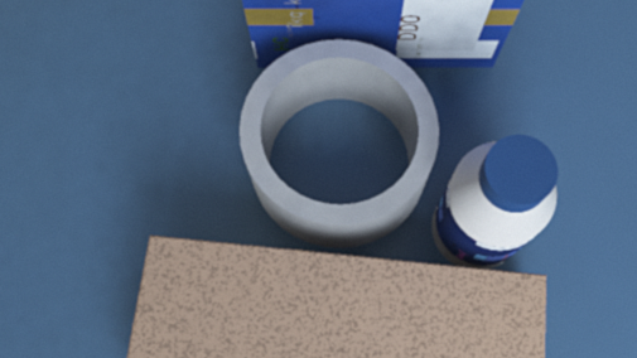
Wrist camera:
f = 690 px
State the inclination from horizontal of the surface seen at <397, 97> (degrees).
90
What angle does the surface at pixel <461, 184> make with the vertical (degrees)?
29
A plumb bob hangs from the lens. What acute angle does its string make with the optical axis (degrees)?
18
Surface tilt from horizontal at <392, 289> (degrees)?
0
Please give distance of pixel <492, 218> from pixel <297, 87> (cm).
13
